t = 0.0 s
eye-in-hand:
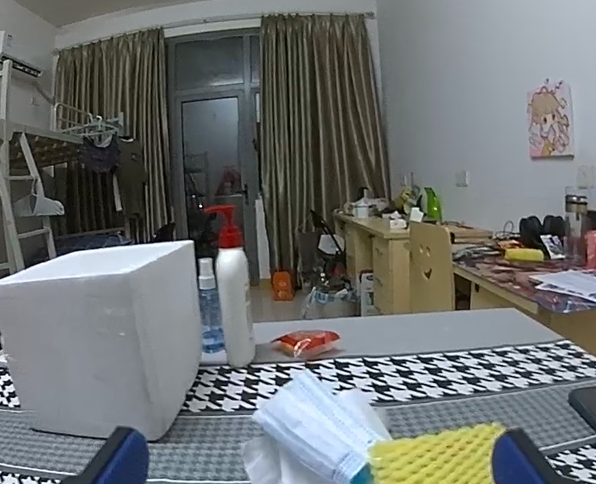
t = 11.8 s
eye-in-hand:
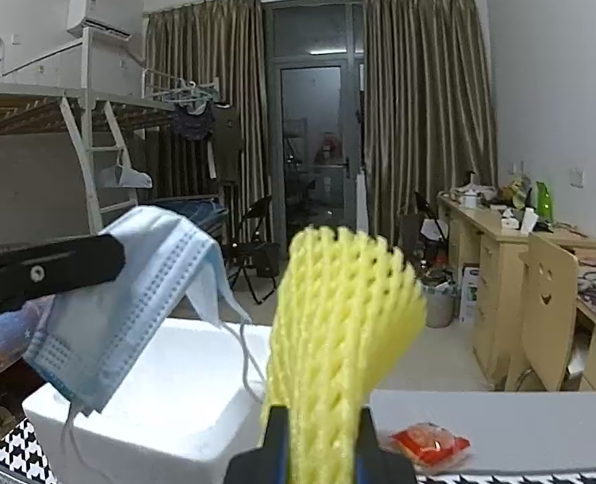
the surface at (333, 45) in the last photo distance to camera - 3.75 m
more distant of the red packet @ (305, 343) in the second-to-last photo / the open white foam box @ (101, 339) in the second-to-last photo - the red packet
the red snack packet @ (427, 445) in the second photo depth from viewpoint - 0.38 m
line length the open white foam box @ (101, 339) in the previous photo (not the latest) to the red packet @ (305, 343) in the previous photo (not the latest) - 0.27 m
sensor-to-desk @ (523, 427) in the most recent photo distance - 0.42 m
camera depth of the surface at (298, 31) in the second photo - 3.77 m
